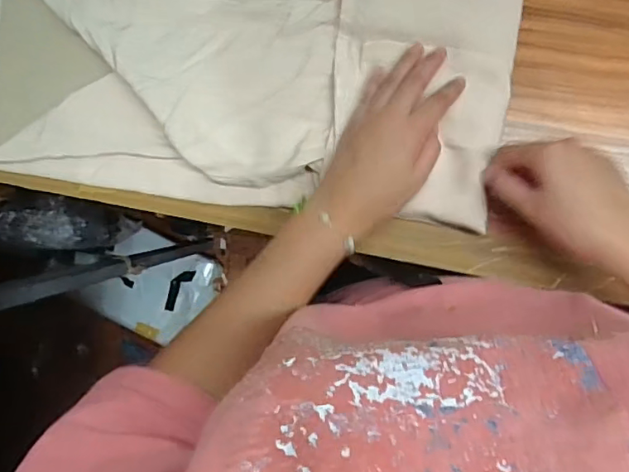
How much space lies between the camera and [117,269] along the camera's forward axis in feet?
3.108

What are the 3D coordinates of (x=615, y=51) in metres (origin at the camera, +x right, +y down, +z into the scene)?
(0.254, -0.155, 0.437)

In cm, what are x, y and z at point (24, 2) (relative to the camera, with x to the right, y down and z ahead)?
(-26.9, -21.7, 49.0)

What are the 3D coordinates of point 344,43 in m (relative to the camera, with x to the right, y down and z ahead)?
(0.025, -0.161, 0.437)

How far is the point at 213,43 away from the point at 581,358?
36.5 cm

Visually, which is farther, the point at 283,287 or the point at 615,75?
the point at 615,75

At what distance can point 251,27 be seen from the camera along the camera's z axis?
44.3cm

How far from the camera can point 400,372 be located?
0.226 metres

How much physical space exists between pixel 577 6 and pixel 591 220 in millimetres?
214

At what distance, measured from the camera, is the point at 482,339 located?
0.242 m

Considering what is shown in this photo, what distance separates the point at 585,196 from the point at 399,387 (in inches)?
8.05

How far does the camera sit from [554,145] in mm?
356

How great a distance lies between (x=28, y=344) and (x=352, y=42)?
128.4cm

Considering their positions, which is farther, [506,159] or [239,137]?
[239,137]

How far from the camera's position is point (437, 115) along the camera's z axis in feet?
1.341

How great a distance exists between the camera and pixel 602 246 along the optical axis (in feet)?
1.105

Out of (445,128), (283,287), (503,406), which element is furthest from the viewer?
(445,128)

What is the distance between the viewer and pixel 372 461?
0.619 feet

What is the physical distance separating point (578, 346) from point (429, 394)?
0.067m

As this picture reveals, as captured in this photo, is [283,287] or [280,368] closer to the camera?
[280,368]

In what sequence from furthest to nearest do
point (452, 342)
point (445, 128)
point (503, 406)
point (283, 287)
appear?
point (445, 128) → point (283, 287) → point (452, 342) → point (503, 406)

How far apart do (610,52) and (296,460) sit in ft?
1.391

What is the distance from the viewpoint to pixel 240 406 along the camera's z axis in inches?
8.77
